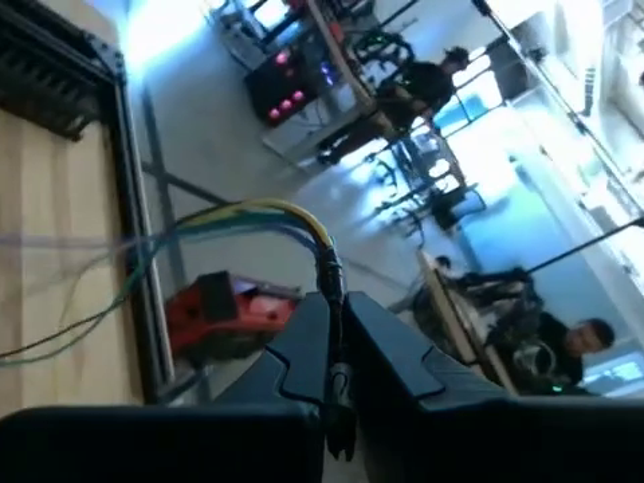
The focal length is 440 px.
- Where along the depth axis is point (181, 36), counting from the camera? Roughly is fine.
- About 2.84 m.
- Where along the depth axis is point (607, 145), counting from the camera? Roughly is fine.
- About 3.90 m.
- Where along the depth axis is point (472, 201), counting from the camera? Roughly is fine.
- About 4.14 m.
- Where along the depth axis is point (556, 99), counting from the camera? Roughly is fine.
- About 3.98 m.
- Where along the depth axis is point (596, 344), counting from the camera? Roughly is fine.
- About 2.23 m.
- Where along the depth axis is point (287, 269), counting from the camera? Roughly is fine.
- About 2.48 m.
